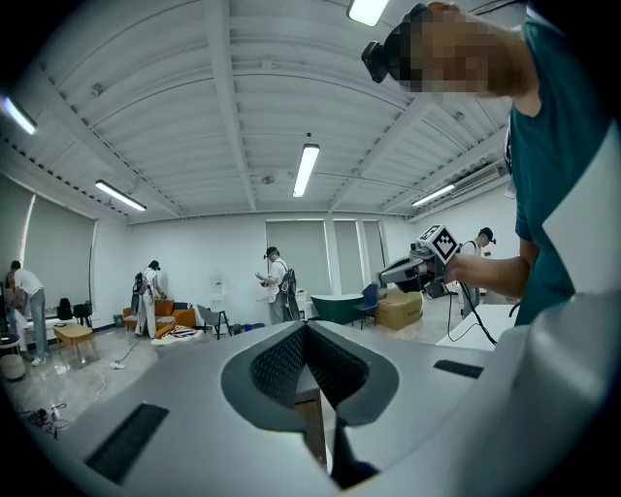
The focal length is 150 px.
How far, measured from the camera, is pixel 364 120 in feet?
4.88

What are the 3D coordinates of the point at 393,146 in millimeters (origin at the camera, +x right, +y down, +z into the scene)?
(1181, -1464, 1683)

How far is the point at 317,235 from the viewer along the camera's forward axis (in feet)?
13.51

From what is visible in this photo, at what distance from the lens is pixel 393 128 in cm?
150.6

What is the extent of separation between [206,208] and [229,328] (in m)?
2.92

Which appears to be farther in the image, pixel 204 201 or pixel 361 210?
pixel 361 210

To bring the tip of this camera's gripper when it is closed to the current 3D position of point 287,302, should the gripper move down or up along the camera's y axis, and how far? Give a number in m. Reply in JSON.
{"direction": "down", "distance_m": 0.928}

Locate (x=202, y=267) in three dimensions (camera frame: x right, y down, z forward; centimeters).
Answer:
(-271.3, 48.3, 316.0)

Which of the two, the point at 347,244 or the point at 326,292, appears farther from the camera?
the point at 347,244

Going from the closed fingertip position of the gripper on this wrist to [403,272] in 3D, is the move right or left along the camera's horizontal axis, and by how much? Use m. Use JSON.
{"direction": "right", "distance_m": 0.187}

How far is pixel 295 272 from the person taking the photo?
3798 mm

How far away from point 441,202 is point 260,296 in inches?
242.56

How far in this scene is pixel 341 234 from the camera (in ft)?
14.11

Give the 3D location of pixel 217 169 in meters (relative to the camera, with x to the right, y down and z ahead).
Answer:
(-1.582, -1.343, 2.071)

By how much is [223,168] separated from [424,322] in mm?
4750

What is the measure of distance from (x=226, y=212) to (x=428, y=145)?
446.7cm

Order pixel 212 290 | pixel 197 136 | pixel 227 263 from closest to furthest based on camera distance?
1. pixel 197 136
2. pixel 212 290
3. pixel 227 263

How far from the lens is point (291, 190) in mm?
3155

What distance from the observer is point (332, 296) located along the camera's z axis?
3.48 m

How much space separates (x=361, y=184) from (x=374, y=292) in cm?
245.5

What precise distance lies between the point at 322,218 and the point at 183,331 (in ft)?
13.54

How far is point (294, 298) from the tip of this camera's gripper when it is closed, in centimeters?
266.9

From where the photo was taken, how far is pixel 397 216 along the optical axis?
4883 millimetres

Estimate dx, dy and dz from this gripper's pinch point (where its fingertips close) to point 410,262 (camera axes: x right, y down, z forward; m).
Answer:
(0.213, -0.021, 0.177)

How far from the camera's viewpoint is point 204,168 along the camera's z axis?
1.96m

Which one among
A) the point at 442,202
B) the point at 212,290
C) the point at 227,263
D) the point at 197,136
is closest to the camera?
the point at 197,136

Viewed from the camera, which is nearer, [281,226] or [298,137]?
[298,137]
